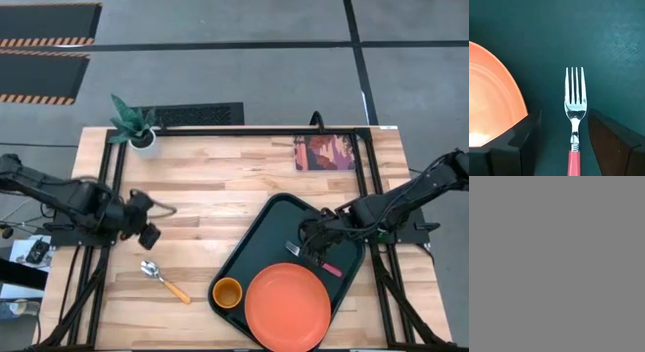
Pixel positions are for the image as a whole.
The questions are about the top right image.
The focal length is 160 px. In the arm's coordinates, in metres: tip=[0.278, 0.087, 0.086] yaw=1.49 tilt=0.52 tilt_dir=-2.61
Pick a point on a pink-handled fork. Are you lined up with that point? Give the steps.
Pink-handled fork: at (575, 104)
Where the gripper would land: (582, 108)
Gap right in the image: about -0.008 m
Gap up in the image: about 0.004 m
Image right, in the arm's axes = (cos(yaw), sin(yaw)) = (cos(1.49), sin(1.49)) = (0.081, 0.997)
Image up, in the arm's axes = (-sin(yaw), cos(yaw)) = (-0.997, 0.081)
Move = gap right * image right + gap up * image up = -0.008 * (0.081, 0.997) + 0.004 * (-0.997, 0.081) = (-0.005, -0.008) m
New position = tip + move = (0.278, 0.087) + (-0.005, -0.008) = (0.273, 0.079) m
Length of the move = sqrt((-0.005)^2 + (-0.008)^2) = 0.009 m
Lined up (within 0.02 m)? 0.009 < 0.02, so yes
